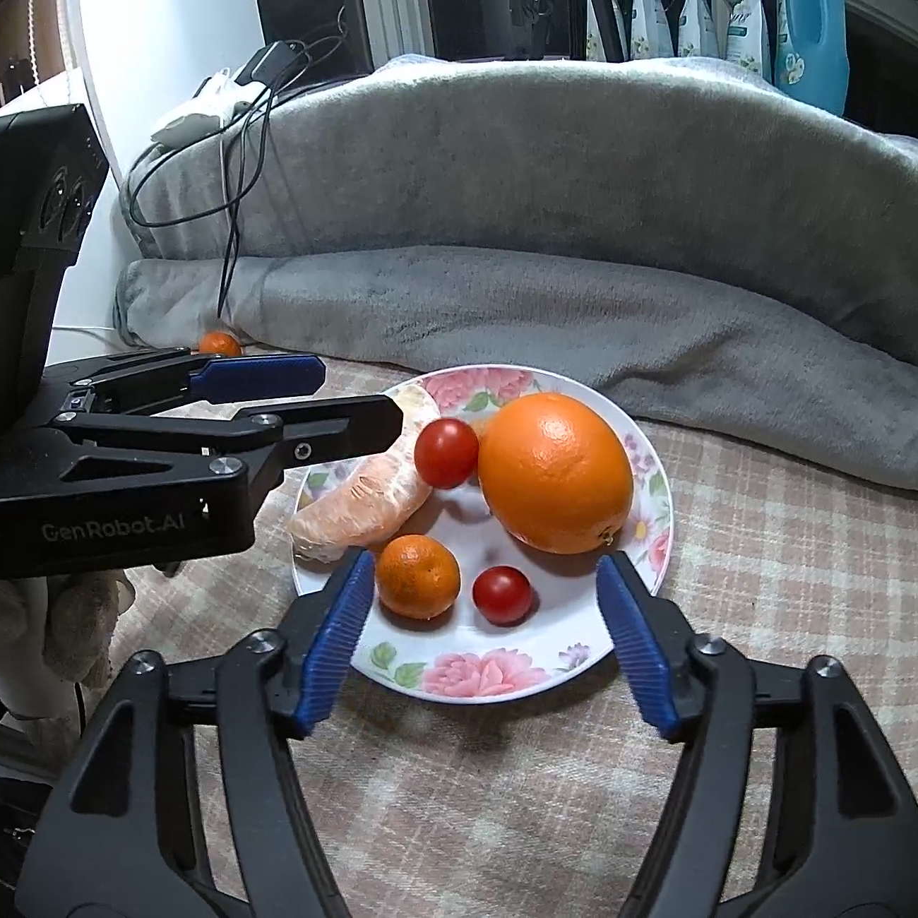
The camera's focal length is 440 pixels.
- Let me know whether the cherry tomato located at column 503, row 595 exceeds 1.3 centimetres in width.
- yes
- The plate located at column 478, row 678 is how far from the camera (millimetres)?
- roughly 148 millimetres
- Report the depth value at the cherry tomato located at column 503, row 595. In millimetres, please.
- roughly 172 millimetres
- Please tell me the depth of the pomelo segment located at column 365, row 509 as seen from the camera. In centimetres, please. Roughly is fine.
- roughly 19 centimetres
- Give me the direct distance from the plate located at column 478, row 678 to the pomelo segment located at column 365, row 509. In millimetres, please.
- roughly 90 millimetres
